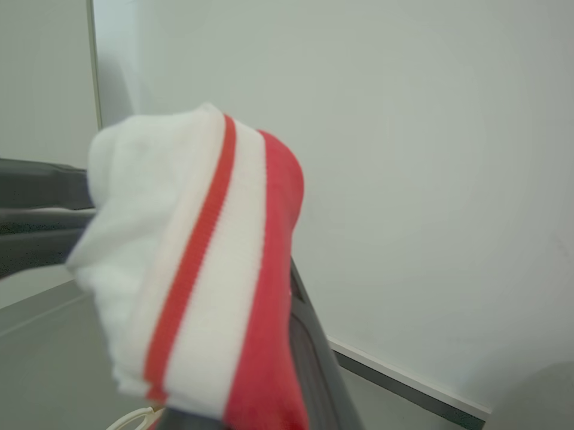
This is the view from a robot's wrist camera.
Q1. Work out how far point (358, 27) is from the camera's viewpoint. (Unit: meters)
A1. 0.536 m

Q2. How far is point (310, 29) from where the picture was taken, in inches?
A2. 22.7 in

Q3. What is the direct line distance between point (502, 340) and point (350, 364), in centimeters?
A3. 32.7 cm

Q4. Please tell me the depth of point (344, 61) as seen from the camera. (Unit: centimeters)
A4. 56.1 cm

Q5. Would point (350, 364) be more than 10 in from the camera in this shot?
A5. yes

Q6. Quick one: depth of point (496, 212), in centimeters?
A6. 49.6 cm

